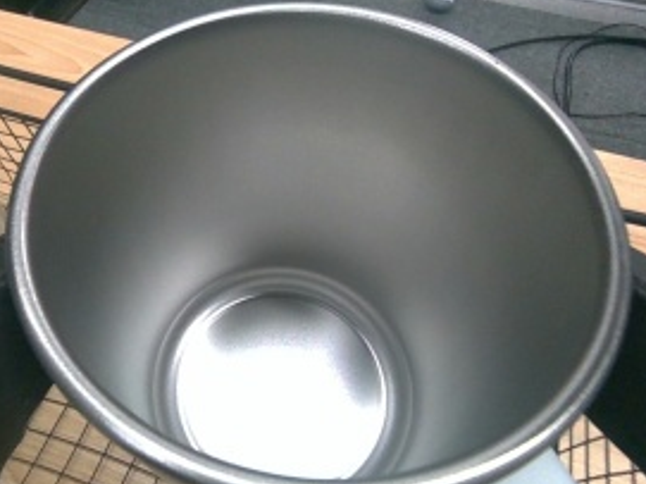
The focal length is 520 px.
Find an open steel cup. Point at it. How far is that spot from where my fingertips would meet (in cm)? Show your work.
Where the fingertips would meet: at (292, 244), depth ≈ 11.2 cm
Open steel cup: at (308, 239), depth ≈ 12.0 cm
Ahead = object depth - fingertip depth = 12.0 - 11.2 = 0.8 cm
Right of the fingertips ≈ 0.4 cm
Down from the fingertips ≈ -0.1 cm
Straight-line distance = sqrt(ahead^2 + right^2 + down^2) = sqrt(0.8^2 + 0.4^2 + (-0.1)^2) = 0.9 cm
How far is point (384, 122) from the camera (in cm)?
9.8
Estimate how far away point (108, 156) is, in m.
0.087
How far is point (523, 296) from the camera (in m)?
0.084
